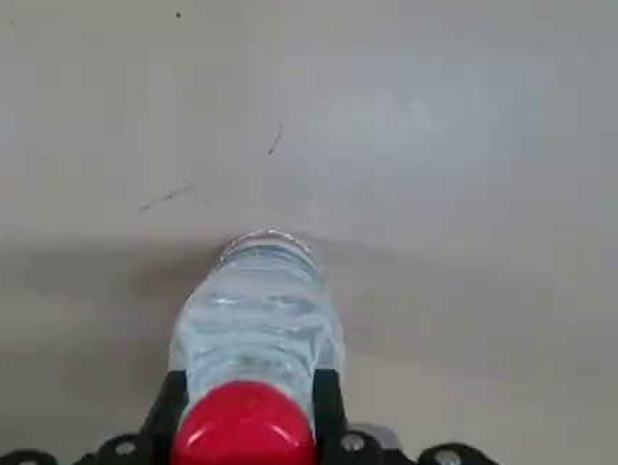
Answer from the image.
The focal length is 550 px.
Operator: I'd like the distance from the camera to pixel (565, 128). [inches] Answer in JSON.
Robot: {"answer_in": 13.3}
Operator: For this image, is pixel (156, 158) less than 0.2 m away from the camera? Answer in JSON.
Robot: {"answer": false}
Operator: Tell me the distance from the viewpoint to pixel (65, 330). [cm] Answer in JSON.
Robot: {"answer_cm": 33.6}
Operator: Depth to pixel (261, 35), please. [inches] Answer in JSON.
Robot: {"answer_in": 12.7}
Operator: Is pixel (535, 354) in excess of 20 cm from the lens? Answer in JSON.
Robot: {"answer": true}
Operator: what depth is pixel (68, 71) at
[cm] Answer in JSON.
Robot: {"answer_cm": 32.0}
